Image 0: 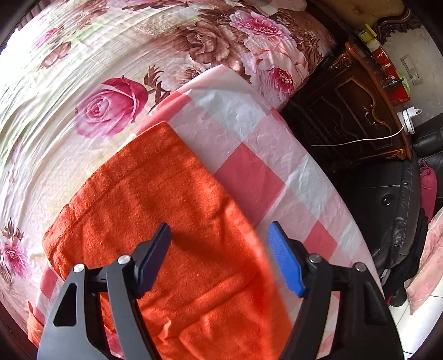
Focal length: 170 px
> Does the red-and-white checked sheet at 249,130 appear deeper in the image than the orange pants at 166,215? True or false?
true
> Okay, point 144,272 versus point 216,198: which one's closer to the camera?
point 144,272
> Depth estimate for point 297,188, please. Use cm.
approx. 15.5 cm
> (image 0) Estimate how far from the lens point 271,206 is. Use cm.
approx. 14.6 cm
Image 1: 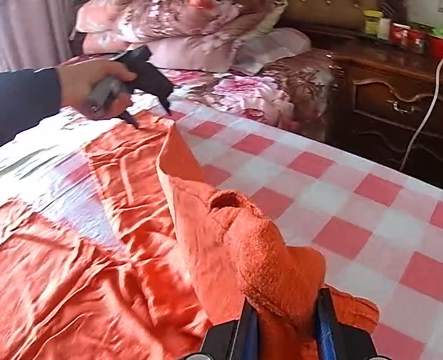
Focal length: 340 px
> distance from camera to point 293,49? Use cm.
approx. 136.6 cm
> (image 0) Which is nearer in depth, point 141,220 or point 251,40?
point 141,220
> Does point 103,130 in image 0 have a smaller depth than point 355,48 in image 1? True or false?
true
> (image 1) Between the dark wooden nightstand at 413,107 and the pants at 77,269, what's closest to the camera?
the pants
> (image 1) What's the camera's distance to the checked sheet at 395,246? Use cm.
approx. 35.7 cm
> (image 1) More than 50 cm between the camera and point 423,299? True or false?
false
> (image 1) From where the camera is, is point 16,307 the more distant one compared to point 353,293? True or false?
true
